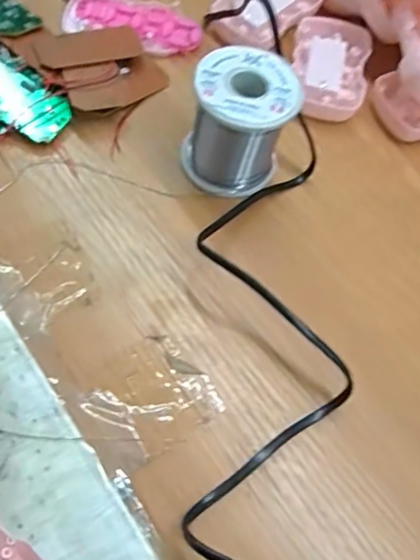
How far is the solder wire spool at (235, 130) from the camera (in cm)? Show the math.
Edge pixels: (240, 45), (240, 197)
Real span ≈ 9.3 cm
Apparent span = 197 − 45 = 152 px
Focal length ≈ 540 px
Depth = focal length × real span / apparent span = 540 × 9.3 / 152 = 33.0 cm
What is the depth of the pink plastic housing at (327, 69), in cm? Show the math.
Edge pixels: (332, 17), (332, 122)
Real span ≈ 7.5 cm
Apparent span = 122 − 17 = 105 px
Depth = focal length × real span / apparent span = 540 × 7.5 / 105 = 38.6 cm
